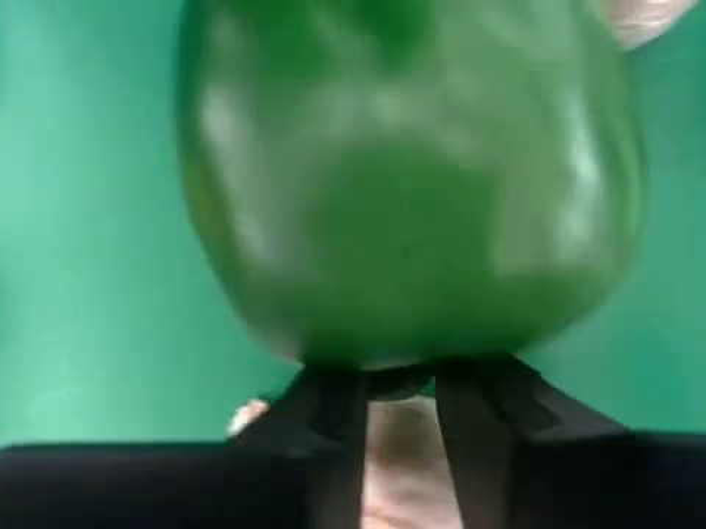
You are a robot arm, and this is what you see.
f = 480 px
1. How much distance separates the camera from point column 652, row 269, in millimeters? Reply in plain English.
The camera is separated from point column 652, row 269 by 123 millimeters.
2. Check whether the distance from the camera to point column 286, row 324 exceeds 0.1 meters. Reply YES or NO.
NO
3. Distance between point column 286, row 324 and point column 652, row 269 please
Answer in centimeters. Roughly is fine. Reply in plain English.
Measured in 3D, the distance from point column 286, row 324 to point column 652, row 269 is 10 centimeters.
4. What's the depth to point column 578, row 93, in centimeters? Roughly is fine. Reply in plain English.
Point column 578, row 93 appears at a camera distance of 7 centimeters.
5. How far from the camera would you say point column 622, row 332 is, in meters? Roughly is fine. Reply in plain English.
Point column 622, row 332 sits 0.12 meters from the camera.
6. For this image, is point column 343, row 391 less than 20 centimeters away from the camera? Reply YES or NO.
YES
